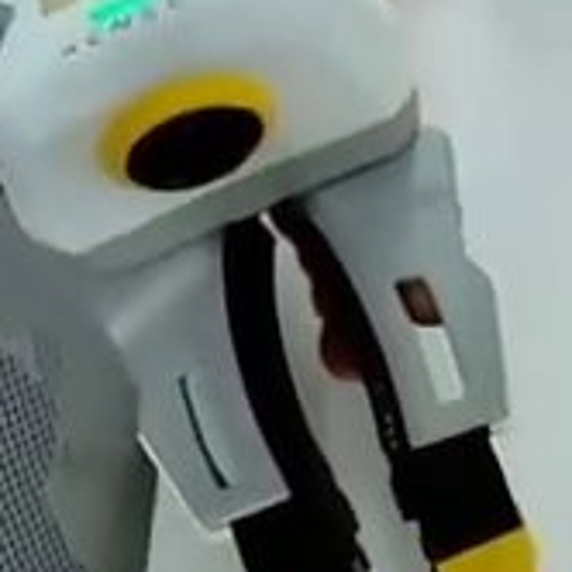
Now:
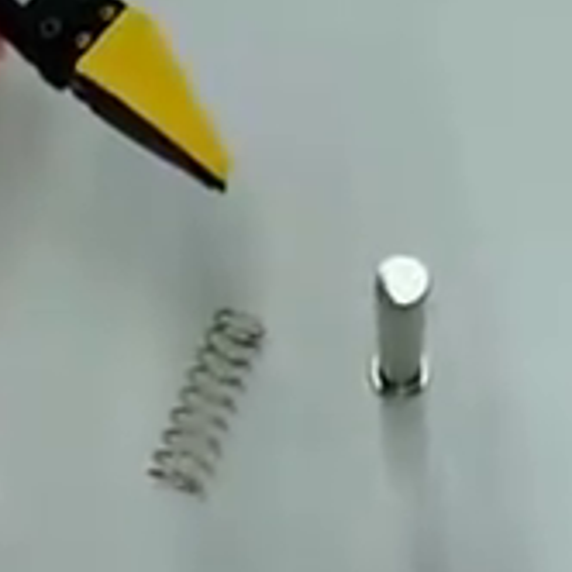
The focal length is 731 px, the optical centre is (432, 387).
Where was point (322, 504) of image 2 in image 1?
out of view
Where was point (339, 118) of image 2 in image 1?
out of view
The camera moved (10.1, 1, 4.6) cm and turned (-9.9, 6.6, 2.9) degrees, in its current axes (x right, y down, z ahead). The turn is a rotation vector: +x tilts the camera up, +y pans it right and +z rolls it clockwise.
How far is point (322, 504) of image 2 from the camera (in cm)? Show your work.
Same point in image 1: out of view, so can't triangulate
Depth by eye ≈ 19.2 cm
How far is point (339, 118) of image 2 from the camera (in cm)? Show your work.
Same point in image 1: out of view, so can't triangulate
Depth by eye ≈ 23.8 cm
